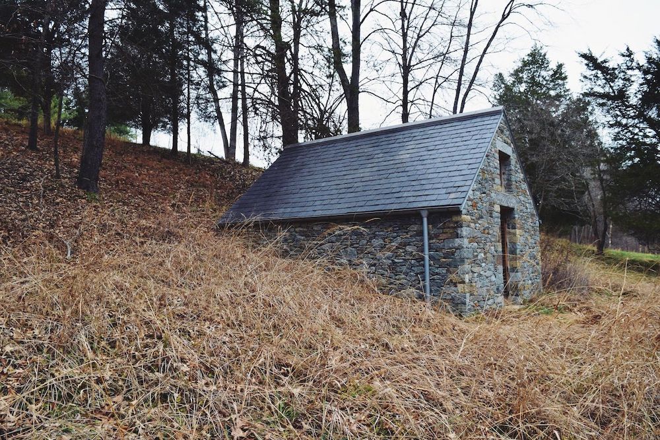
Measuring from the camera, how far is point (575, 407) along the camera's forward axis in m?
4.05

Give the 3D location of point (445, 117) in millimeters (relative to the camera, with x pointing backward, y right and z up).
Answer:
(-10234, 2618, 2313)

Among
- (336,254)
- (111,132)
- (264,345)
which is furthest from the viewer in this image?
(111,132)

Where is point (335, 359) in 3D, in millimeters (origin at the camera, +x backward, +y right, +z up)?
(-4434, 55, -1370)

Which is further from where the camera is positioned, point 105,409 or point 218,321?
point 218,321

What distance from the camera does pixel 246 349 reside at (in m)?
4.55

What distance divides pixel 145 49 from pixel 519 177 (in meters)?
10.1

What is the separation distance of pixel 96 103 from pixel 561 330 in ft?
35.1

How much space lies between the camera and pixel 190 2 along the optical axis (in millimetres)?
14906

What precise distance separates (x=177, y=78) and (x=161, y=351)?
43.7ft

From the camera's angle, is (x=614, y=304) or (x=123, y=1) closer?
(x=614, y=304)

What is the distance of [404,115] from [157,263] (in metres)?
13.0

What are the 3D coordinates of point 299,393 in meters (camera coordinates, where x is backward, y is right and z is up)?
(-4.07, -0.27, -1.56)

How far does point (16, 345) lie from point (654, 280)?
9.13 m

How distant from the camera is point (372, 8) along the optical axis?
15.8 meters

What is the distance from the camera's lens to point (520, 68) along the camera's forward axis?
25656 mm

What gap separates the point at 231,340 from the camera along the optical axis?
185 inches

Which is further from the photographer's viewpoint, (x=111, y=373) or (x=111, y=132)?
(x=111, y=132)

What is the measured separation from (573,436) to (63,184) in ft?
36.7

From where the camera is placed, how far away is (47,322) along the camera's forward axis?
451 centimetres

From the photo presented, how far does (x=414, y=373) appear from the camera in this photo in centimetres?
437

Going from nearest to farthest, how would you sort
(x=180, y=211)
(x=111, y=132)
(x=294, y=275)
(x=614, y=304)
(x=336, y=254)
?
(x=614, y=304)
(x=294, y=275)
(x=336, y=254)
(x=180, y=211)
(x=111, y=132)

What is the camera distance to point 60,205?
9.66 metres
